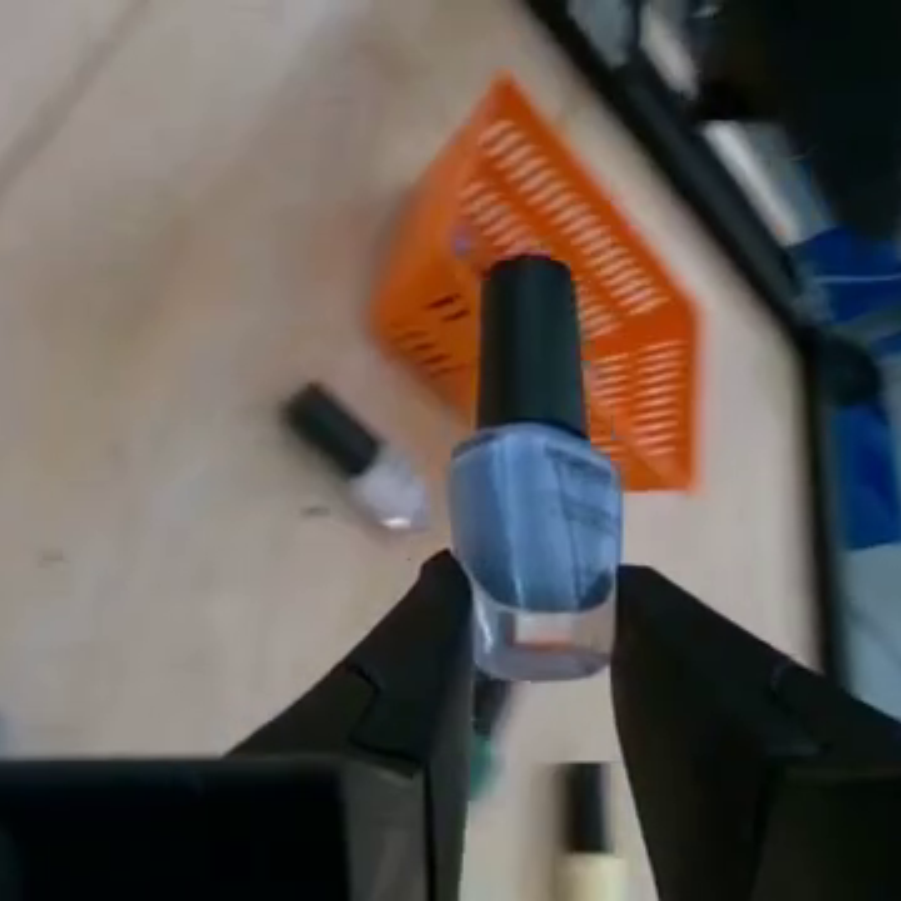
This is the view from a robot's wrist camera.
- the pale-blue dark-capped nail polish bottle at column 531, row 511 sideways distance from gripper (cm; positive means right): -0.1
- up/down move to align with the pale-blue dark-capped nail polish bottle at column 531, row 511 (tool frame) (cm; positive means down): -1.4
